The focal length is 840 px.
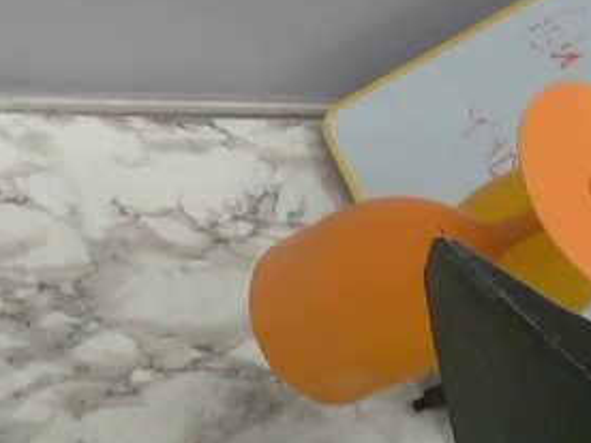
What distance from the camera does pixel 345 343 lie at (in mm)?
343

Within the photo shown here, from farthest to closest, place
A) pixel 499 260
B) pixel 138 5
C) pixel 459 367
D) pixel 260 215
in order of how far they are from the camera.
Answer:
1. pixel 260 215
2. pixel 138 5
3. pixel 499 260
4. pixel 459 367

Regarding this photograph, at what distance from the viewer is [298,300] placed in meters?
0.35

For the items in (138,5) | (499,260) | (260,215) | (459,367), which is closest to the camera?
(459,367)

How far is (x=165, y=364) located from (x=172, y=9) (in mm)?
253

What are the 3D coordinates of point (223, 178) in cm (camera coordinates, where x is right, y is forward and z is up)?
(-5.8, 67.4, 3.5)

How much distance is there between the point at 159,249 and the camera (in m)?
0.60

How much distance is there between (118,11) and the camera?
581 mm

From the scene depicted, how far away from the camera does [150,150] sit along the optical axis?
2.132 ft

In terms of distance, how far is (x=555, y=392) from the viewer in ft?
0.31

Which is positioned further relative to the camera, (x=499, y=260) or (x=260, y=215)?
(x=260, y=215)

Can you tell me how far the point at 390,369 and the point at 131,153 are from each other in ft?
1.16

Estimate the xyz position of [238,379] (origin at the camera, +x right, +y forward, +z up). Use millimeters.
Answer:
(-39, 578, -107)

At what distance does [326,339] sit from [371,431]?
0.29m

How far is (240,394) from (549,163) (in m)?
0.35

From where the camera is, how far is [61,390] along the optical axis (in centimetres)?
50.9

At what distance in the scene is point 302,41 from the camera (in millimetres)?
705

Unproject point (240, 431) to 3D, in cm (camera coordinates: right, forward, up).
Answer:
(-3.7, 55.8, -13.6)

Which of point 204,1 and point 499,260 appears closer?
point 499,260

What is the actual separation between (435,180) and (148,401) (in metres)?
0.30

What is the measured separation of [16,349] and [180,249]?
0.485ft

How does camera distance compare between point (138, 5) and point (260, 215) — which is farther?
point (260, 215)

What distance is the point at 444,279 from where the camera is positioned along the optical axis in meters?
0.14
